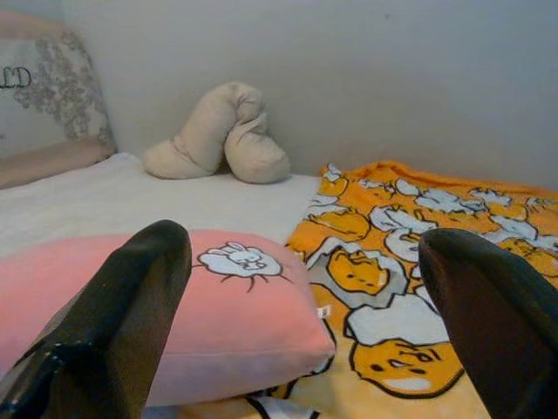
hey which is further back, the spot at pixel (x=521, y=215) or the spot at pixel (x=250, y=381)
Options: the spot at pixel (x=521, y=215) | the spot at pixel (x=250, y=381)
the spot at pixel (x=521, y=215)
